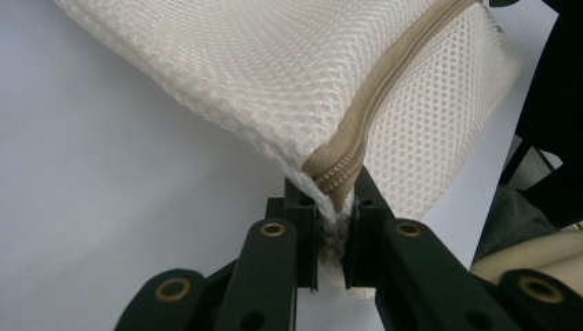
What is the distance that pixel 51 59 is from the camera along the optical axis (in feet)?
0.377

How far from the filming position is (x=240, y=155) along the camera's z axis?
114 millimetres

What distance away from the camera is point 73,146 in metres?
0.103

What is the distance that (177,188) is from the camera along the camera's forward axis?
0.357ft

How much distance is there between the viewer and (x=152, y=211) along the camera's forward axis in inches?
4.02

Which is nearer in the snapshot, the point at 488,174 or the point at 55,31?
the point at 55,31

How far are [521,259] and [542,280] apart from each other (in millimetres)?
234

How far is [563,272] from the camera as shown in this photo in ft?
0.698

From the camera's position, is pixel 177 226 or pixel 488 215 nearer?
pixel 177 226

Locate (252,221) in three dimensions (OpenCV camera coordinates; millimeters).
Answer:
(-15, 21, 113)

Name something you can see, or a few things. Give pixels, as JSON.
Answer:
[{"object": "zipper", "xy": [359, 117]}]

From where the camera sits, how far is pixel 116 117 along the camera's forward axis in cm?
11.3

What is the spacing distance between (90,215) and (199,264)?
38 mm

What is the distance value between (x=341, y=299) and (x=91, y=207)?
8.8cm

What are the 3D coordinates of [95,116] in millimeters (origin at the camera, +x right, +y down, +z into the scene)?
(-73, -18, 111)

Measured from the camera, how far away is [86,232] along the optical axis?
0.092 metres

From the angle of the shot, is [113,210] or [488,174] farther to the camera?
[488,174]
